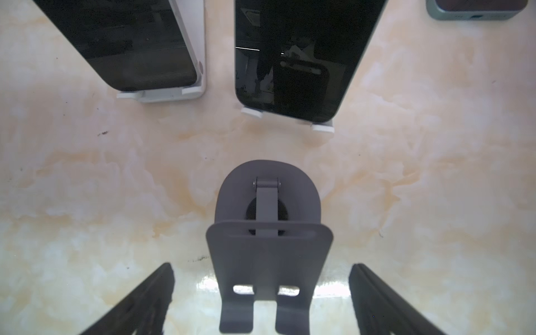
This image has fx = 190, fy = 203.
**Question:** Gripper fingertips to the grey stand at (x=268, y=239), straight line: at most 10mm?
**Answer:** no

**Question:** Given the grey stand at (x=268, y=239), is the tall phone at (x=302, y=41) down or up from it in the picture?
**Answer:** up

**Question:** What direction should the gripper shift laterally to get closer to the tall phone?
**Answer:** right

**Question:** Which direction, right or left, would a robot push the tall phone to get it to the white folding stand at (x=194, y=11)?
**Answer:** left

